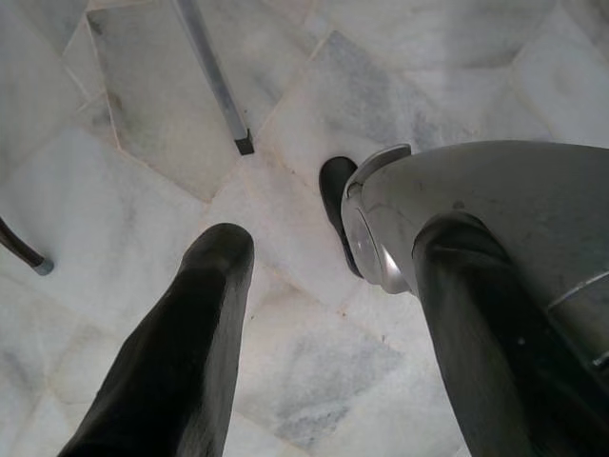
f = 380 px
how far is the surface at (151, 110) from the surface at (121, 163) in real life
9.4 cm
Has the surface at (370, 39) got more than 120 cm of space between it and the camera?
No
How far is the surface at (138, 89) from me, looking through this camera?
57.2 cm
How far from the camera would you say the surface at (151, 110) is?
57.6 cm
